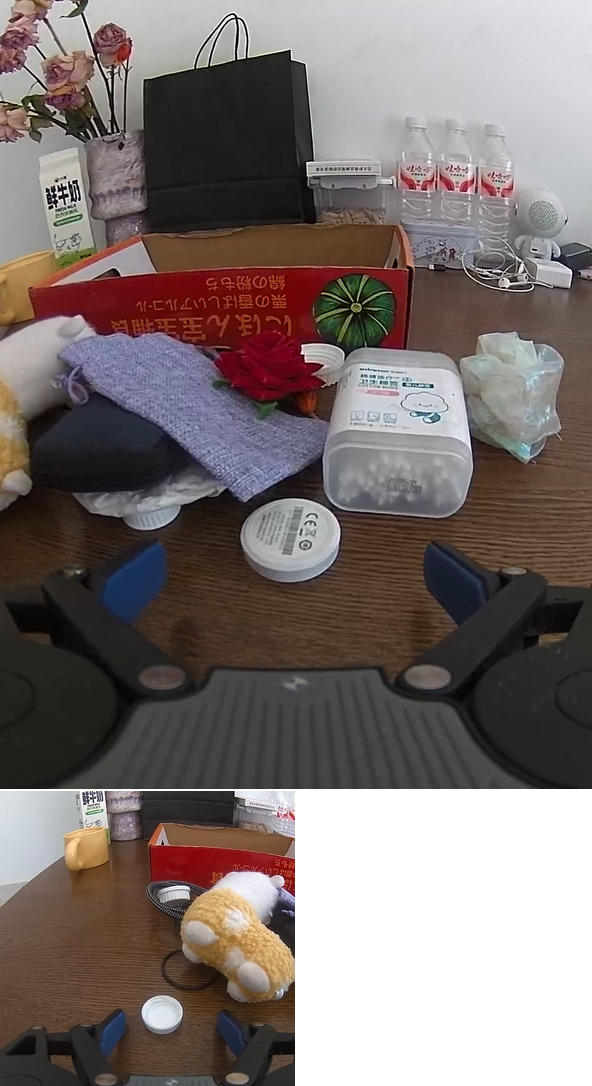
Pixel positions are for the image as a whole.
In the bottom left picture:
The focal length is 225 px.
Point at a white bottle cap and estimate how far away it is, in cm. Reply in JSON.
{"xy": [162, 1014], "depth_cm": 15.9}
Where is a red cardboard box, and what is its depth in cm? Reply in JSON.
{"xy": [234, 863], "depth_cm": 28.6}
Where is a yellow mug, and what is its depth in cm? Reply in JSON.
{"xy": [87, 848], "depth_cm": 38.7}
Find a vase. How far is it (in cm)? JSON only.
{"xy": [123, 803], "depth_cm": 50.7}
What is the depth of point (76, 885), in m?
0.354
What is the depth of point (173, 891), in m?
0.252
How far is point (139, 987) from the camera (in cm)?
19.0
